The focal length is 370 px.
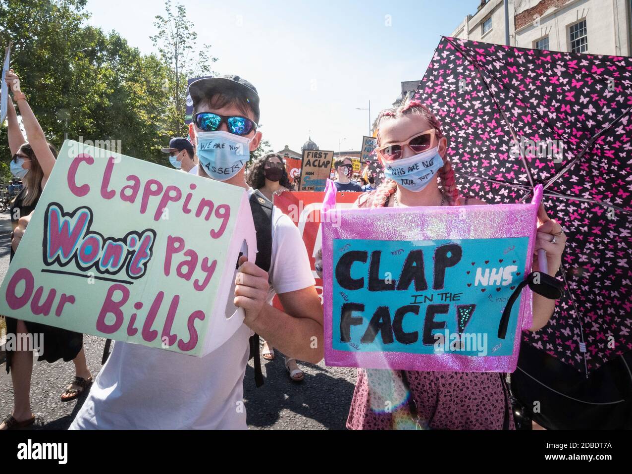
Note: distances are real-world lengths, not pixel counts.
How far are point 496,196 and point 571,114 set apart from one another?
0.48 meters

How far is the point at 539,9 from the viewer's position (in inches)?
693

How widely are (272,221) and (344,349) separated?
1.84 feet

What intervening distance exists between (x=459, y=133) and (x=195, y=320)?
5.38 ft

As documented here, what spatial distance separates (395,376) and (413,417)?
168 mm

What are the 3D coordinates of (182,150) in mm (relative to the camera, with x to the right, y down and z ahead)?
(-1934, -1249, 5316)

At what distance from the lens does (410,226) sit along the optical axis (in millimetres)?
1394

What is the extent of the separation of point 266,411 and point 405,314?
2.29 metres

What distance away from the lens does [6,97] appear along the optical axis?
7.46 ft

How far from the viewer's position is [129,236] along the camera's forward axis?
1203 mm

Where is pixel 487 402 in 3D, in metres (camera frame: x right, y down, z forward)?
(0.68, 0.66, 1.46)

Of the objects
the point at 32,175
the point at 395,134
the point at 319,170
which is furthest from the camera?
the point at 319,170

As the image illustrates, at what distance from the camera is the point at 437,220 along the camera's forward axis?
1.38m

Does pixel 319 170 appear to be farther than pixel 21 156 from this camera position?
Yes

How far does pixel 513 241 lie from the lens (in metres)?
1.39

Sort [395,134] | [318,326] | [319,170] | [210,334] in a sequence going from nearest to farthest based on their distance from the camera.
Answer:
1. [210,334]
2. [318,326]
3. [395,134]
4. [319,170]

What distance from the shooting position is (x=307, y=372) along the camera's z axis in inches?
157

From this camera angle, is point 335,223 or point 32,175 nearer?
point 335,223

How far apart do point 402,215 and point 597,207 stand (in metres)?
0.99

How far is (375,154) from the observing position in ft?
7.52

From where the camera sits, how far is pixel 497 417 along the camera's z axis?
1.45 metres

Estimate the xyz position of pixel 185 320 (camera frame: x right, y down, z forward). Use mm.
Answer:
(-413, 264, 1166)

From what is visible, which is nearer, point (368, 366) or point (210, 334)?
point (210, 334)
